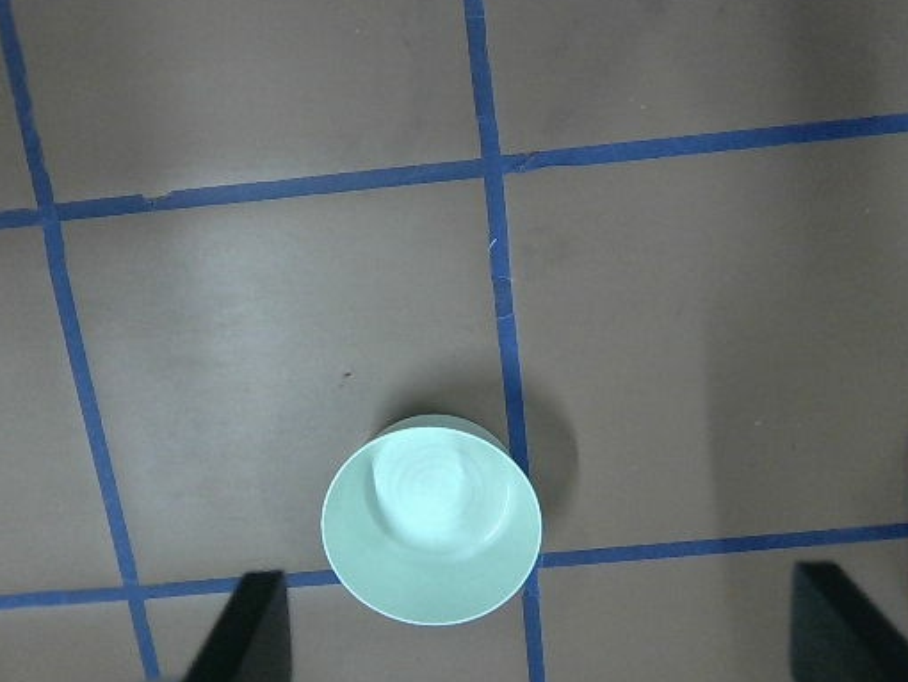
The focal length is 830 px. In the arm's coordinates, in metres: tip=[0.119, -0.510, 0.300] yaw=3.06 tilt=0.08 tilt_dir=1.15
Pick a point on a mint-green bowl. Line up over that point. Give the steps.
Mint-green bowl: pixel (431, 524)
Where the gripper would land: (510, 291)
Offset right in the picture ≈ -0.049 m
Offset up in the picture ≈ -0.141 m
Picture right, in the arm's axes = (cos(yaw), sin(yaw)) = (cos(3.06), sin(3.06)) = (-0.997, 0.082)
Picture up, in the arm's axes = (-sin(yaw), cos(yaw)) = (-0.082, -0.997)
Move = offset right * picture right + offset up * picture up = -0.049 * (-0.997, 0.082) + (-0.141) * (-0.082, -0.997) = (0.060, 0.137) m
New position = tip + move = (0.119, -0.510) + (0.060, 0.137) = (0.179, -0.373) m
Distance to move = sqrt(0.060^2 + 0.137^2) = 0.150 m
Already lined up (within 0.02 m)? 0.150 >= 0.02, so no
